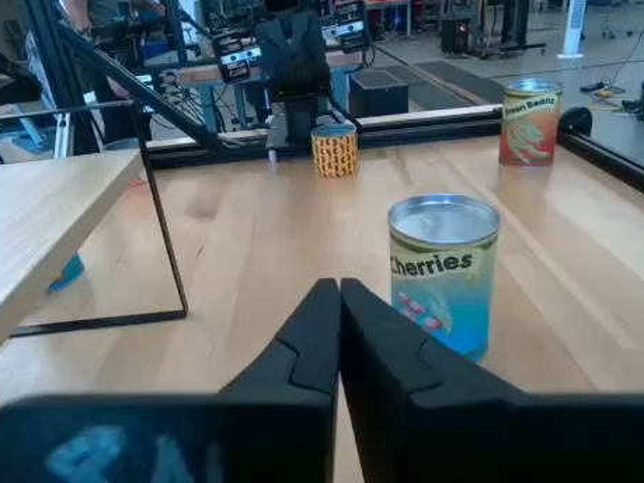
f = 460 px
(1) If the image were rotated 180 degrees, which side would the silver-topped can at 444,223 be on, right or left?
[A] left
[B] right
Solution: A
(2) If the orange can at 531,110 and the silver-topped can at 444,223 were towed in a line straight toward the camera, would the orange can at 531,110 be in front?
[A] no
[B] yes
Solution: A
